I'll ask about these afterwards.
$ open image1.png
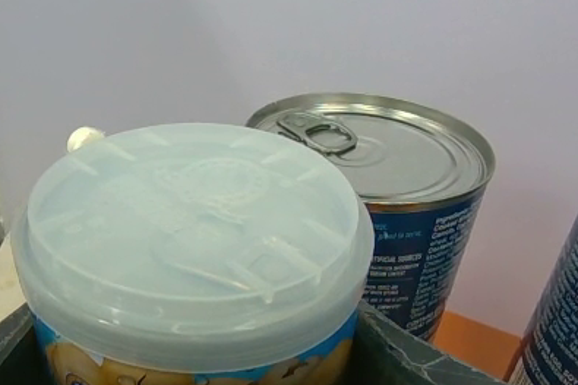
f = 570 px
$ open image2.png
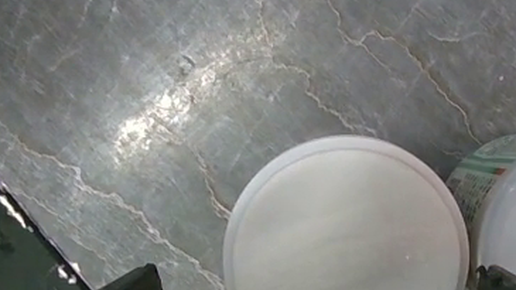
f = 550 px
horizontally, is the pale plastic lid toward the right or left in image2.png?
right
